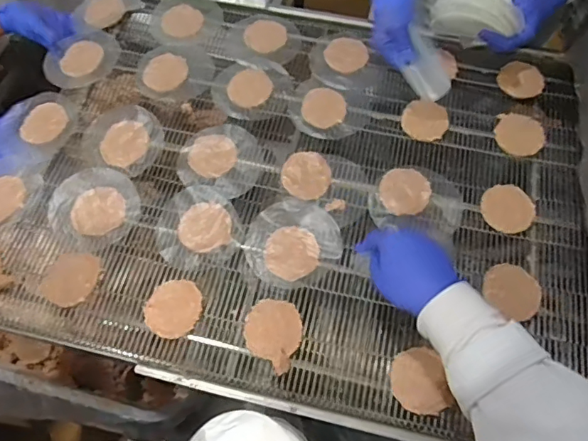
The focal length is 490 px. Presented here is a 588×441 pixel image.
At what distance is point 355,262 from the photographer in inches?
25.08

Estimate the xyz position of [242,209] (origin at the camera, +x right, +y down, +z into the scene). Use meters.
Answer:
(-0.072, -0.015, 0.674)

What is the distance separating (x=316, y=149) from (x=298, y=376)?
0.327 meters

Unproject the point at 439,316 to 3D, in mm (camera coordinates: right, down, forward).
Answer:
(133, 89, 452)

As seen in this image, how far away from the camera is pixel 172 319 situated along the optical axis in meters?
0.601

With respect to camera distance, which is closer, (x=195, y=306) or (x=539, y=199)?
(x=195, y=306)

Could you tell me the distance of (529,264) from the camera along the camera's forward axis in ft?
2.097

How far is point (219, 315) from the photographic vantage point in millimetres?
610

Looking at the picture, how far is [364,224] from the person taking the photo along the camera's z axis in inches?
26.21

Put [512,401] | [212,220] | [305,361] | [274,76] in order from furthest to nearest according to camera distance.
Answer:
1. [274,76]
2. [212,220]
3. [305,361]
4. [512,401]

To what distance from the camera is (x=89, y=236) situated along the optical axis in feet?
2.160

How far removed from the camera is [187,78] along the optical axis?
0.778m

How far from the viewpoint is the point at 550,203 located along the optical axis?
2.212 ft

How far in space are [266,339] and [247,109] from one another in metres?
0.354

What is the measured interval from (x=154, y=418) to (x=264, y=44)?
24.37 inches

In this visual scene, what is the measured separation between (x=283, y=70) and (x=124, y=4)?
1.040 feet

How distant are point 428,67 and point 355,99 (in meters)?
0.117

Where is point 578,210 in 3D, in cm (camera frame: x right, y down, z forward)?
(38.3, -1.4, 66.4)

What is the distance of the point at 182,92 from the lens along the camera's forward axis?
75.6cm

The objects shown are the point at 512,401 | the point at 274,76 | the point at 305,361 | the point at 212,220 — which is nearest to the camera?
the point at 512,401

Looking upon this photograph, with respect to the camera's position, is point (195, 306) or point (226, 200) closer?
point (195, 306)

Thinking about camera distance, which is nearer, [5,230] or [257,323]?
[257,323]

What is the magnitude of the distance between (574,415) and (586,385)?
4.0 centimetres
